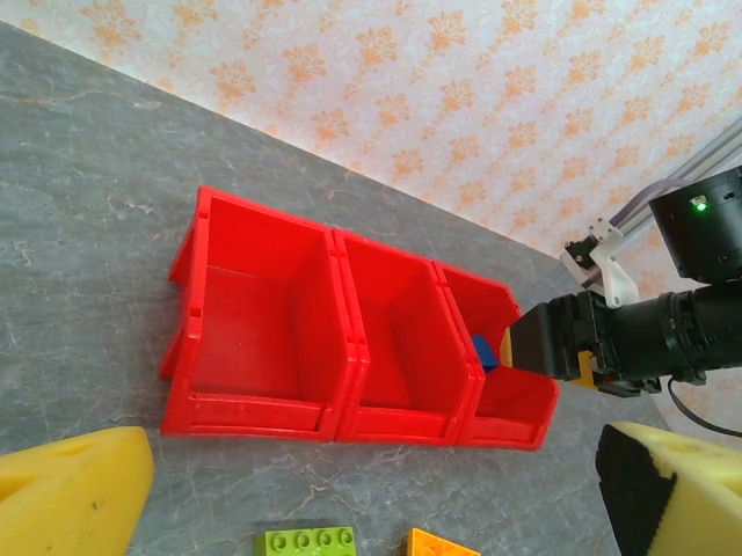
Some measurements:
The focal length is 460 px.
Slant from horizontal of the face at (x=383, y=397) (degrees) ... 1
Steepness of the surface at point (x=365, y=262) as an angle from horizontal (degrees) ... 88
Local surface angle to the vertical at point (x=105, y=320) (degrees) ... 90
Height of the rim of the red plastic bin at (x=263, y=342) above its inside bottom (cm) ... 7.7
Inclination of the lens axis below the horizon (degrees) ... 35
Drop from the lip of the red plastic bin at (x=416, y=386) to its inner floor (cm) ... 7.8
